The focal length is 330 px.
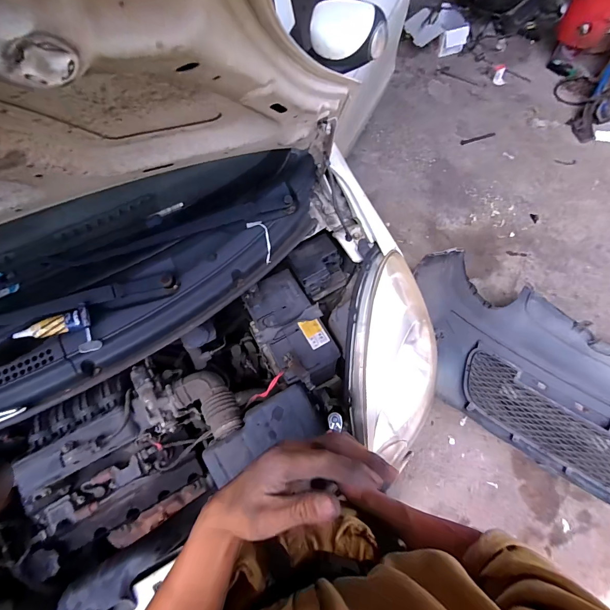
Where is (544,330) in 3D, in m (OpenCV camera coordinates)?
(1.069, 0.113, 1.468)

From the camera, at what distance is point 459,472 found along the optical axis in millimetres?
1361

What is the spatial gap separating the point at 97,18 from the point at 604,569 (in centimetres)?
191.0

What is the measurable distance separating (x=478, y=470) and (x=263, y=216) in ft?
4.450

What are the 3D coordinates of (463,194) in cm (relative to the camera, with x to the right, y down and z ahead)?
(101.4, -70.8, 211.2)

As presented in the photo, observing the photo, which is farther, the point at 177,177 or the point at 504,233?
the point at 504,233

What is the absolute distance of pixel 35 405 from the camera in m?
0.567

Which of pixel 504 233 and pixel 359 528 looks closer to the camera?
pixel 359 528

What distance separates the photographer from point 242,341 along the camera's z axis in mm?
1014

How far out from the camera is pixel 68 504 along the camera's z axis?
0.706 metres

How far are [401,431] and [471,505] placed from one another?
93.0cm

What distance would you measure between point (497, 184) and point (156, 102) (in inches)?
92.86

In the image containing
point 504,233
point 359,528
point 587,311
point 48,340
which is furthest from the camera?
point 504,233

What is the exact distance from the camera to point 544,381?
147.4cm

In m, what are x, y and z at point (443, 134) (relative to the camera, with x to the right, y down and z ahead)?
(0.994, -1.230, 2.372)

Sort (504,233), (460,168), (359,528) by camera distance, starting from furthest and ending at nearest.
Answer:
(460,168)
(504,233)
(359,528)

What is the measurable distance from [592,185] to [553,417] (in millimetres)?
1586

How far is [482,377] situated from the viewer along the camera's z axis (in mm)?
1488

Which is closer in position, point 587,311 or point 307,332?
point 307,332

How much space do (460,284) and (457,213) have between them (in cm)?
71.5

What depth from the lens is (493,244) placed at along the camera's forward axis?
1925 millimetres

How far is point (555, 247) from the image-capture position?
74.64 inches

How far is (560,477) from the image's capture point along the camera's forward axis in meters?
1.320
